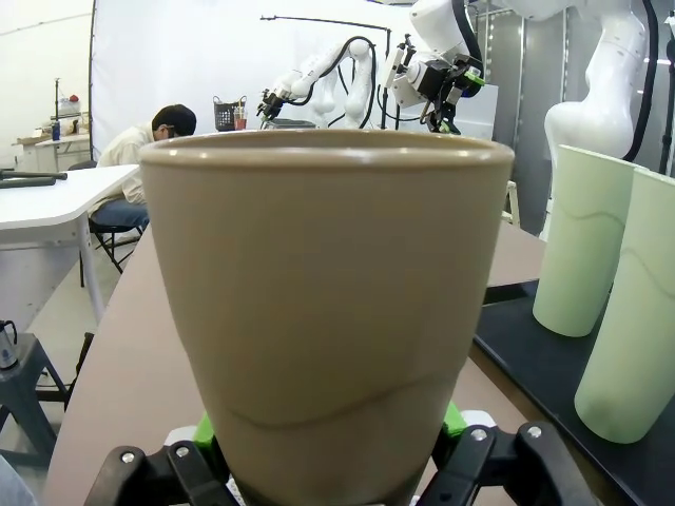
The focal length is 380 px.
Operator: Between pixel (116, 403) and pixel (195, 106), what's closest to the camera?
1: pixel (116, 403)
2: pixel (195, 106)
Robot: 1
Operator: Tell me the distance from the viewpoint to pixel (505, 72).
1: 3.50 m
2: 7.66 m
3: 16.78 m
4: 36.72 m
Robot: 1
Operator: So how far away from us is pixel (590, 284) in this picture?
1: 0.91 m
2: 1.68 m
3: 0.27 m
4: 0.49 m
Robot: 3
